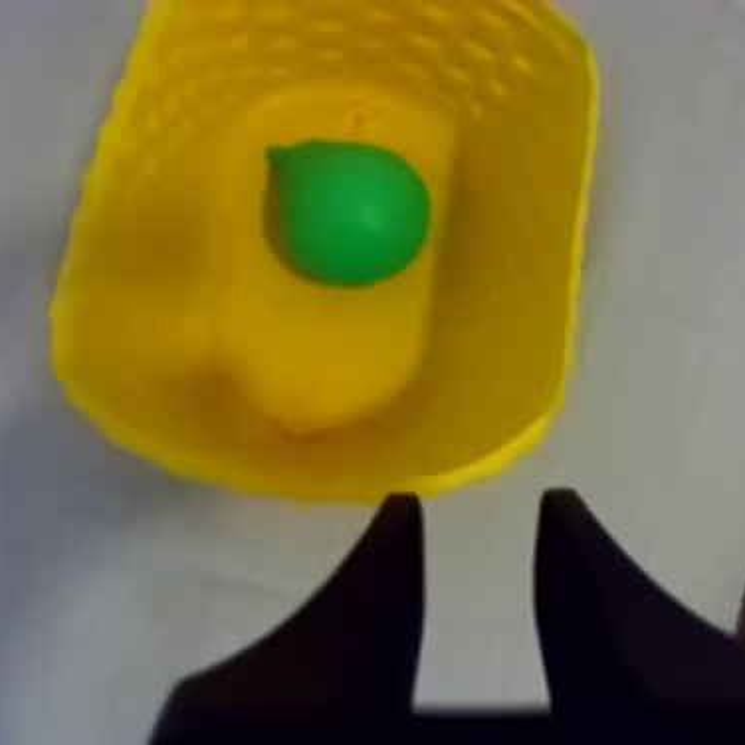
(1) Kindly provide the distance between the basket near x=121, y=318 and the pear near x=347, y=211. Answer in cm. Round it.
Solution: Close to 11 cm.
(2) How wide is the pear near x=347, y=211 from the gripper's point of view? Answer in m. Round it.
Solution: Roughly 0.07 m.
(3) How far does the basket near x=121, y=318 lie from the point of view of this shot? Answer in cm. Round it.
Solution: 29 cm, roughly.
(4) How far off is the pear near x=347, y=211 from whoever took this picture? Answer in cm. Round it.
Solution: 35 cm or so.
